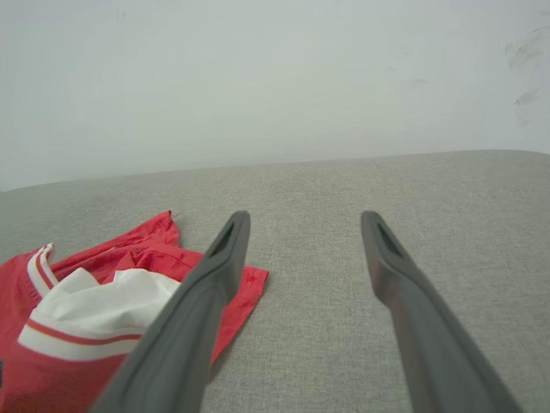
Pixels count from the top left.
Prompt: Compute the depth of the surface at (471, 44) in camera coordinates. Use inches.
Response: 17.4

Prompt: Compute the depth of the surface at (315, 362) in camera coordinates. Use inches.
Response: 7.6

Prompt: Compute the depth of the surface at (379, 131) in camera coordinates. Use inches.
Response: 22.2

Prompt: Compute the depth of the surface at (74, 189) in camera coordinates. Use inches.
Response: 20.6

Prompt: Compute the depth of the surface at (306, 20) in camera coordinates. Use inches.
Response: 18.7

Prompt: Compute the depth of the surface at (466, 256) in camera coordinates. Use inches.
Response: 9.3

